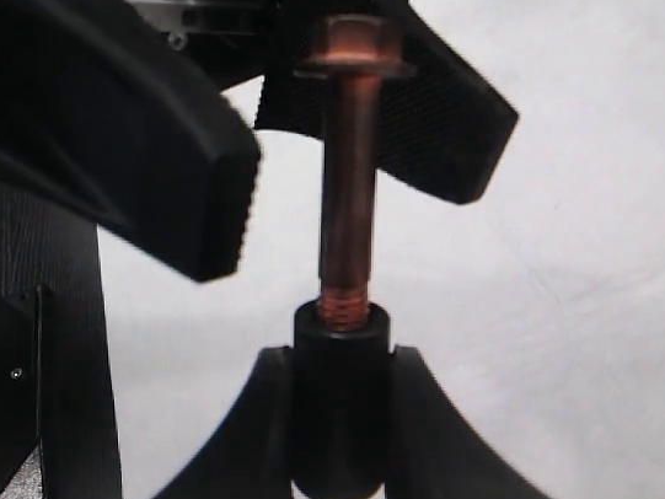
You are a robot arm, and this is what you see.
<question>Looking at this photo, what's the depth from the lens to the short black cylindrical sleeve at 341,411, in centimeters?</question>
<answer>approx. 10.1 centimeters</answer>
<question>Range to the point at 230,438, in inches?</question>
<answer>approx. 3.4 inches</answer>
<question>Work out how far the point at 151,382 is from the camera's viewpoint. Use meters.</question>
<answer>approx. 0.449 meters</answer>
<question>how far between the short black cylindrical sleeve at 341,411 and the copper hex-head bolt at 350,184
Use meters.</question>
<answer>approx. 0.037 meters</answer>
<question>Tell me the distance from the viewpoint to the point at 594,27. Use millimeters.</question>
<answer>approx. 555 millimeters</answer>
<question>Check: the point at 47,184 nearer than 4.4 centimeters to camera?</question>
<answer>no</answer>
